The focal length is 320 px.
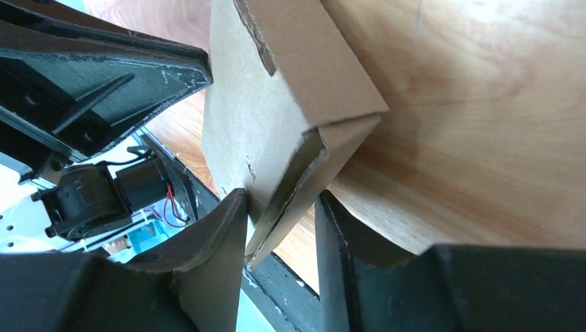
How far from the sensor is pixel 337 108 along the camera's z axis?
89 mm

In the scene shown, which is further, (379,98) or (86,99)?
(86,99)

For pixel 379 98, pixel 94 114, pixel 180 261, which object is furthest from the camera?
pixel 94 114

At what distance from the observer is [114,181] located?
413mm

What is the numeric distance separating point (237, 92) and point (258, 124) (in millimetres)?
21

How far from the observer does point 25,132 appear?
0.146 m

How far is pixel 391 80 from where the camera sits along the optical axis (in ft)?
0.347

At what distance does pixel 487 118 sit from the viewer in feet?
0.284

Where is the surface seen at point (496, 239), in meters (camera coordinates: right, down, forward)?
(0.061, 0.022, 0.099)

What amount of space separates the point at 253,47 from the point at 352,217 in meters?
0.064

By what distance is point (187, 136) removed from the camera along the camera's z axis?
328 millimetres

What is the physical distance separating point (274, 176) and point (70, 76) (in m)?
0.108

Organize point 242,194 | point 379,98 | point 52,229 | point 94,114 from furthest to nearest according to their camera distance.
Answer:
point 52,229 > point 94,114 > point 242,194 > point 379,98

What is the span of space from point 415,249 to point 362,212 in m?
0.027

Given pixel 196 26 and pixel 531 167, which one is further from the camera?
pixel 196 26

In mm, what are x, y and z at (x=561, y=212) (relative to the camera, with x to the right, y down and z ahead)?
(67, 12, 82)

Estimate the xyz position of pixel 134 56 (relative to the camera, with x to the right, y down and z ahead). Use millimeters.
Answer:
(-71, -49, 140)

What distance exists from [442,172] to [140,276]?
0.305 feet

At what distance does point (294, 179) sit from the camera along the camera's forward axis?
0.348 feet

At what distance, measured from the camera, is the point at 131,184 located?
416 mm

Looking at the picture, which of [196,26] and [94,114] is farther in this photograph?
[196,26]

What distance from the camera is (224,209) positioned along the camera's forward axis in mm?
114

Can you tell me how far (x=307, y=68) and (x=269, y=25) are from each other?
0.76 inches
